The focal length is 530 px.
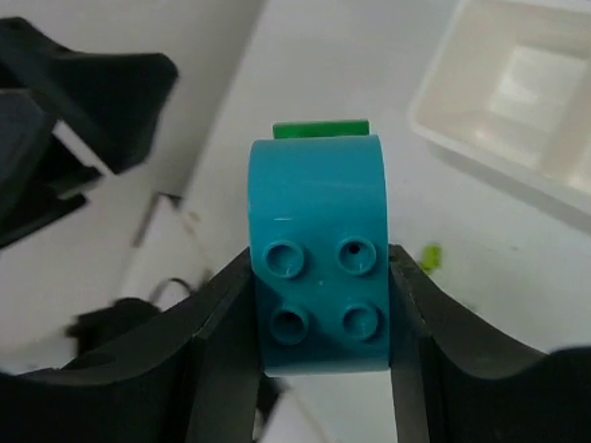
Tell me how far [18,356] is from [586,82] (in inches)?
19.12

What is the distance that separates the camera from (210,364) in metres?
0.084

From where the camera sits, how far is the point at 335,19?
0.525 m

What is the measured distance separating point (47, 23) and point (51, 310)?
0.407 m

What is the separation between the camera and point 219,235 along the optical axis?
0.631 m

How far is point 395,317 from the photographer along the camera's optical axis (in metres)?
0.113

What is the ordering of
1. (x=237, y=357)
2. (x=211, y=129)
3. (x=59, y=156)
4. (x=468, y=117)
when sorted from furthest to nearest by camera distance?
(x=211, y=129)
(x=468, y=117)
(x=59, y=156)
(x=237, y=357)

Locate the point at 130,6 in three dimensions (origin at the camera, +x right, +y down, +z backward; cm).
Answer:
(-19.8, -26.1, -64.4)

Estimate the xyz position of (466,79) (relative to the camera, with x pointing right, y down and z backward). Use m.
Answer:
(0.113, -0.094, -0.338)

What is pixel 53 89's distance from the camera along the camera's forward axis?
0.839 ft

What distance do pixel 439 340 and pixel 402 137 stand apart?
1.177 feet

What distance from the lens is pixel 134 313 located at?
1.592 ft

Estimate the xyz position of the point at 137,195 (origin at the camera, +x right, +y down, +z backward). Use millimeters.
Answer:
(-222, -38, -776)

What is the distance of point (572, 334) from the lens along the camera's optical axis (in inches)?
11.41

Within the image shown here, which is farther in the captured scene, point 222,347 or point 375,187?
point 375,187

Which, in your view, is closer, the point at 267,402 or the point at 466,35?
the point at 466,35

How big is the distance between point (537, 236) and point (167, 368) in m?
0.296

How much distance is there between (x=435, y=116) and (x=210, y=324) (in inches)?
11.08

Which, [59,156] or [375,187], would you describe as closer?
[375,187]

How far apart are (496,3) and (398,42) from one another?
5.83 inches

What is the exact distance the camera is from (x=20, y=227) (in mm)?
239

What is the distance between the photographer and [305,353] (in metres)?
0.128

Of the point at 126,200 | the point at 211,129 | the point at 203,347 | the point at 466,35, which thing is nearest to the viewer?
the point at 203,347
